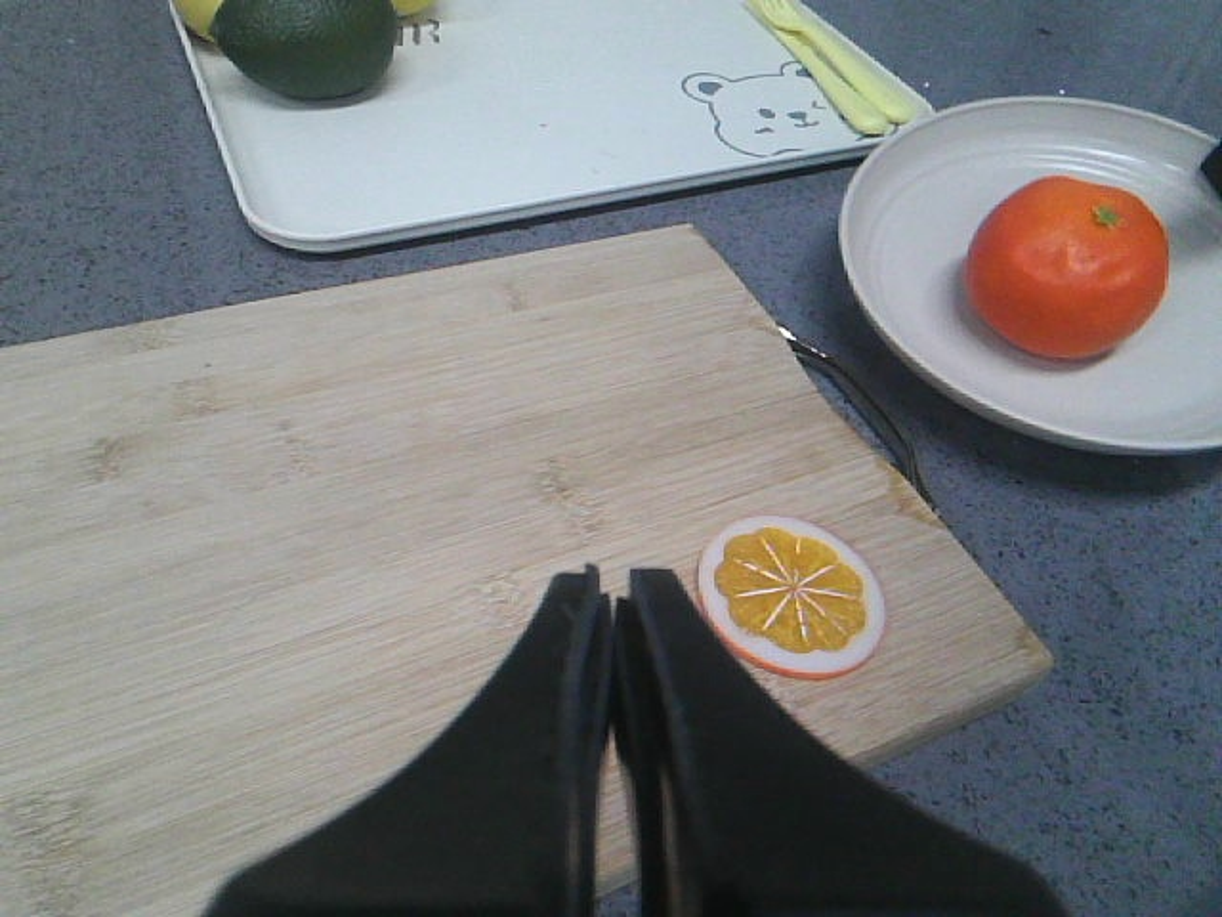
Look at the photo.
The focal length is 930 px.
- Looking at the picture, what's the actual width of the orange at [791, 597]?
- 0.059 meters
